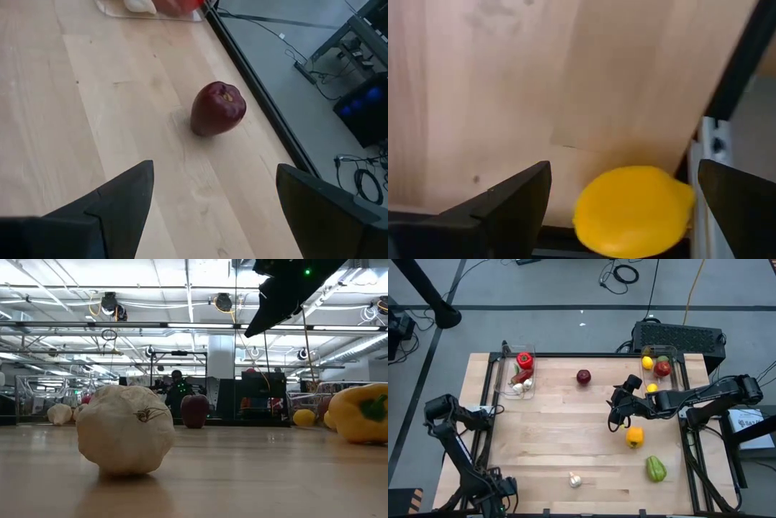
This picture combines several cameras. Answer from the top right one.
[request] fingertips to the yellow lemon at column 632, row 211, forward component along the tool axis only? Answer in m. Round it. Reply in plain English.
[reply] Along the gripper's pointing direction, the yellow lemon at column 632, row 211 lies ahead of the fingertips by 0.01 m.
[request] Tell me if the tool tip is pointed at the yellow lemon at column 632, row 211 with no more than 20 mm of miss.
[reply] No.
